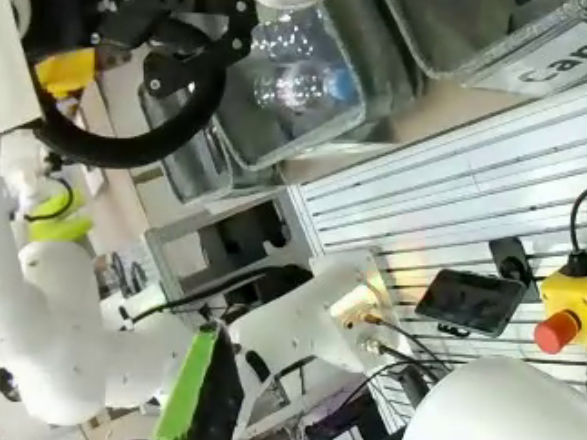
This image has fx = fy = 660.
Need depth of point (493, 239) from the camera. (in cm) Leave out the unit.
80.7

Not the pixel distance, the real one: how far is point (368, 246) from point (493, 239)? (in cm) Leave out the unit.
29.8

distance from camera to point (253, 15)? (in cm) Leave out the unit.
32.0

